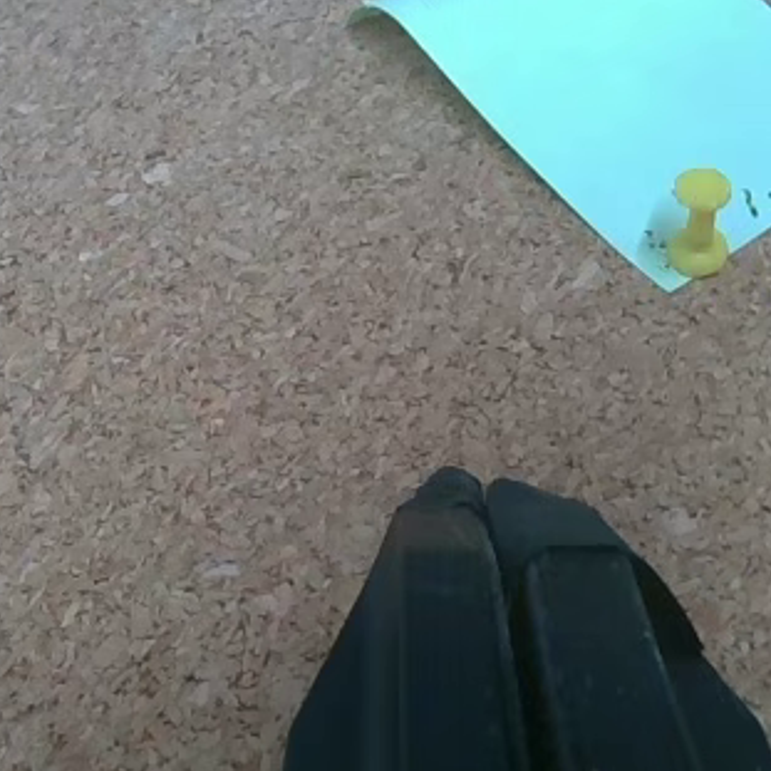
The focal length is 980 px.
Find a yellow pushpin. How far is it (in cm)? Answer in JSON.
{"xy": [700, 251], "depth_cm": 12.4}
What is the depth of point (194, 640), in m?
0.101
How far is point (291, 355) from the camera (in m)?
0.120
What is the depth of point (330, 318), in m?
0.123
